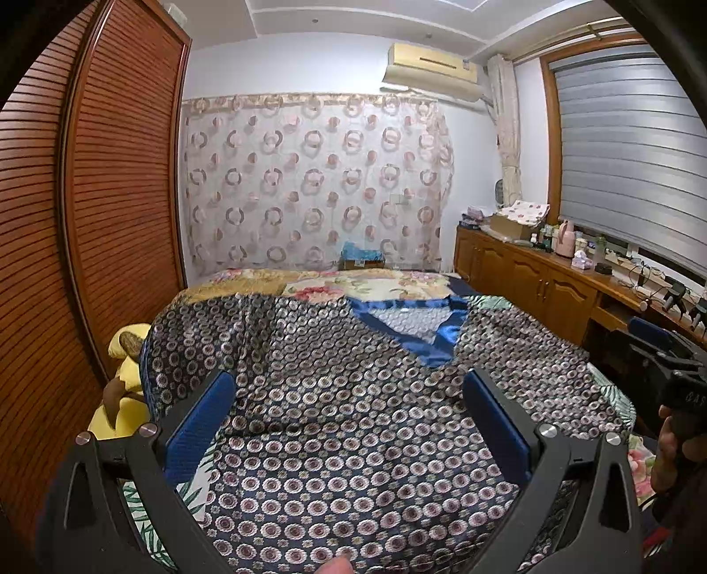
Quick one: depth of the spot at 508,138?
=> Looking through the camera, the spot at 508,138 is about 1.73 metres away.
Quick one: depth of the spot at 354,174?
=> Looking through the camera, the spot at 354,174 is about 2.04 metres away.
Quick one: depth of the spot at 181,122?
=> Looking through the camera, the spot at 181,122 is about 1.60 metres away.
